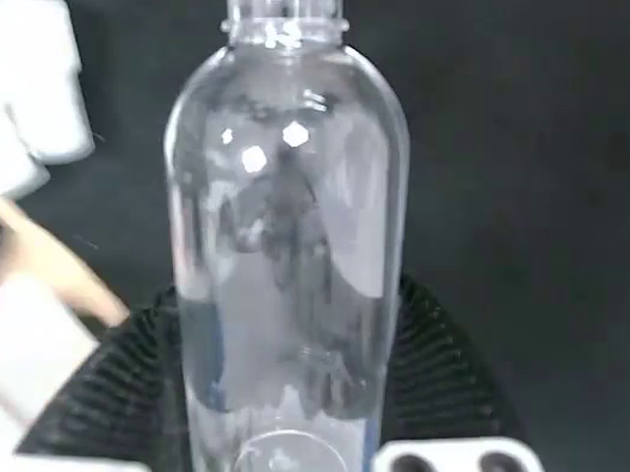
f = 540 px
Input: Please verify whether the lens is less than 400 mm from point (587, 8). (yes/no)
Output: Yes.
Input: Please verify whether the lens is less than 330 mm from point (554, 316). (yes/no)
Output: Yes.
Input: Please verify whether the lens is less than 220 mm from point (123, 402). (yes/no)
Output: Yes.
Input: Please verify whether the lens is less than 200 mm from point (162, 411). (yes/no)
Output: Yes.
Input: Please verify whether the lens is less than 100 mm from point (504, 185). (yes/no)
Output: No.
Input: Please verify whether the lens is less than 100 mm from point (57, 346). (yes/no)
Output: No.
